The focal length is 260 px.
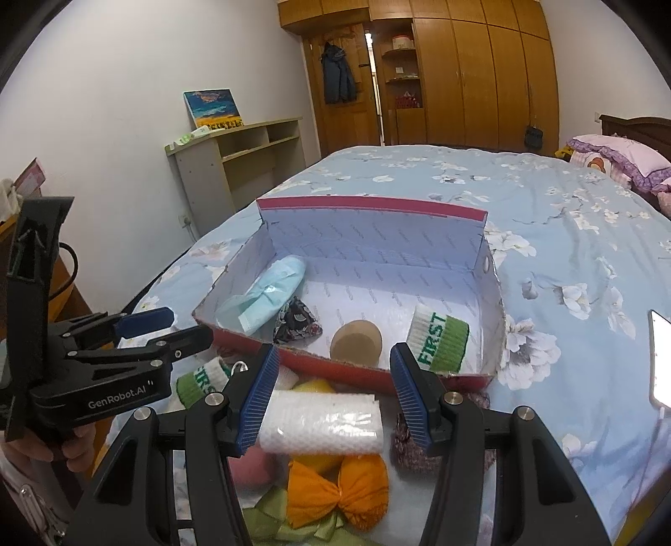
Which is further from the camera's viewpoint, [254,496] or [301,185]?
[301,185]

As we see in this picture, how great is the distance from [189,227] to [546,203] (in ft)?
5.846

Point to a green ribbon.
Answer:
(281, 523)

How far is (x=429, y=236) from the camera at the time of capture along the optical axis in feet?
0.884

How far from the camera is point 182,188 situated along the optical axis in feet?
4.413

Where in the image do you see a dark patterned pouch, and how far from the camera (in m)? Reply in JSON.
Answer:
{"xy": [295, 321], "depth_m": 0.234}

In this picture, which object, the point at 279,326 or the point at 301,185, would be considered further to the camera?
the point at 301,185

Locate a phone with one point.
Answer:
(662, 357)

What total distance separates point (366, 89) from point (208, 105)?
2.031 meters

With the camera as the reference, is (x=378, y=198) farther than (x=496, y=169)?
No

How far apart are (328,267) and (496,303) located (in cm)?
20.4

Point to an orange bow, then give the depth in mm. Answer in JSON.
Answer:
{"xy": [339, 492], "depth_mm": 121}

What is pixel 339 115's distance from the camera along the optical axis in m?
2.833

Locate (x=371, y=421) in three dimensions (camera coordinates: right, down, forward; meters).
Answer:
(0.022, 0.087, 0.145)

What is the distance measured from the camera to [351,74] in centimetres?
238.4

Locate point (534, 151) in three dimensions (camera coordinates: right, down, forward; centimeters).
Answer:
(210.6, -138.4, 186.8)

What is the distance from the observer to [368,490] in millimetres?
122

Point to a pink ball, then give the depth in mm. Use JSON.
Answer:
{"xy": [253, 466], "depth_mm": 141}

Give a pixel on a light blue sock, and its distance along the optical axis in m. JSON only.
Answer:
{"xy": [268, 294], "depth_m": 0.261}

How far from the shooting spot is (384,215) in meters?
0.270

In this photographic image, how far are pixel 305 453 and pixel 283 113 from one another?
9.676 ft

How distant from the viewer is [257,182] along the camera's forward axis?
80.07 inches

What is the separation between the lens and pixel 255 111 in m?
1.881
